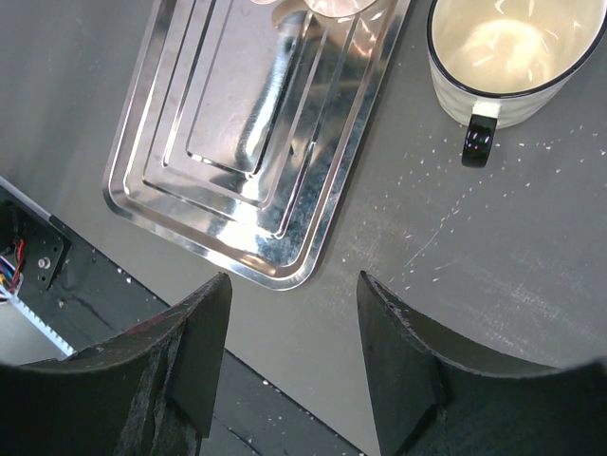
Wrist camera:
**Question:** In normalised coordinates running from -1 at the right edge to +1 at the left edge, is the black handle's horizontal coordinate negative or positive?
**Answer:** Negative.

**Question:** A scanner reads this picture one horizontal line at a time, beginning with the bottom line. Which of the mug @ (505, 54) or the black handle does it reach first?
**Answer:** The black handle.

**Question:** Sweeping your gaze up the frame from its lower edge, which would you notice first, the black handle or the mug?
**Answer:** The black handle.

**Question:** Hooking the mug and towing it leftward across the picture would take it which way, away from the centre or toward the centre?
**Answer:** Toward the centre.

